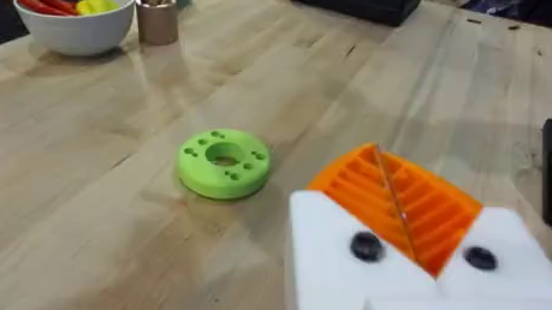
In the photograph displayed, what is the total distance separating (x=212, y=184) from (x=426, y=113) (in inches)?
12.05

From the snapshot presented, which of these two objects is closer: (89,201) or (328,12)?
(89,201)

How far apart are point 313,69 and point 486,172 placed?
0.271 meters

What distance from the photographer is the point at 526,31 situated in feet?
2.690

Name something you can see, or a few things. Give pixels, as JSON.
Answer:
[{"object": "white bowl", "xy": [76, 13]}]

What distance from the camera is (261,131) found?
49.2 cm

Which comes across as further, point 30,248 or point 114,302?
point 30,248

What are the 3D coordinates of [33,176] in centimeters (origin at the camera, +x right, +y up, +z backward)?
(-22.6, -1.9, -40.5)

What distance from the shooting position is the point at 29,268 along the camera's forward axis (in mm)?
327

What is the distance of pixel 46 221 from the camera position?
364mm

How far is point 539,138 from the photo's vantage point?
52.7 cm

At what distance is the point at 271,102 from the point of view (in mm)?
540

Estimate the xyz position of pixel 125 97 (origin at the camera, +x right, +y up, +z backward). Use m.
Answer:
(-0.181, 0.069, -0.523)

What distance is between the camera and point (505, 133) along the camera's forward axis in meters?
0.530

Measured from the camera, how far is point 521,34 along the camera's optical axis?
31.73 inches

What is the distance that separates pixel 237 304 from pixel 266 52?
42.7 cm

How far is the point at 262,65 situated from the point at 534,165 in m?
0.358

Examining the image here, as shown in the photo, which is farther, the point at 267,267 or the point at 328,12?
the point at 328,12
